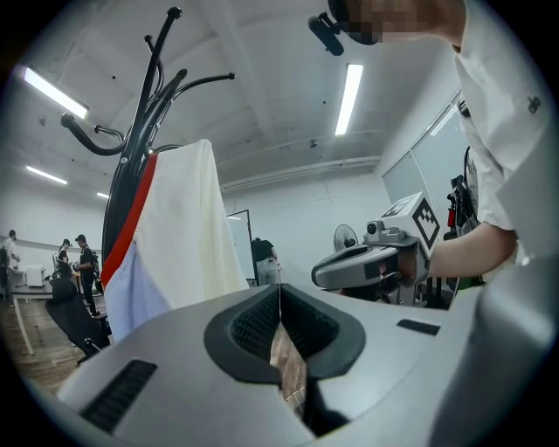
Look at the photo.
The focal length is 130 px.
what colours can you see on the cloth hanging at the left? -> cream, red and pale blue
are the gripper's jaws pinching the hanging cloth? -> no, they're not
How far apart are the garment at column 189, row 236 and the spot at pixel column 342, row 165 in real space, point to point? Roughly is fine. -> about 11 feet
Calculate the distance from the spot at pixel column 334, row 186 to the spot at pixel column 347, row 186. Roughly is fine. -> about 1 foot
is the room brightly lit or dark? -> brightly lit
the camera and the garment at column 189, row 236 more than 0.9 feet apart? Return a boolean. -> false
